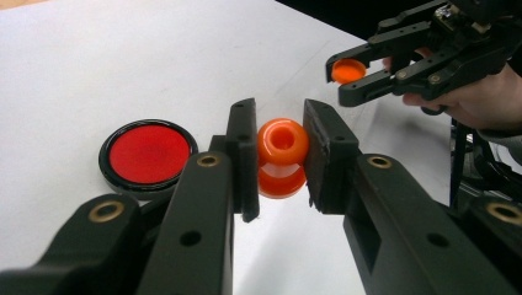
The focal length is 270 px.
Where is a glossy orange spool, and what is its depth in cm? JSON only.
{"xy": [281, 135], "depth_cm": 10.2}
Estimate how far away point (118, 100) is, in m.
0.240
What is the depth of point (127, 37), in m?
0.305
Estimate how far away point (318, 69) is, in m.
0.354
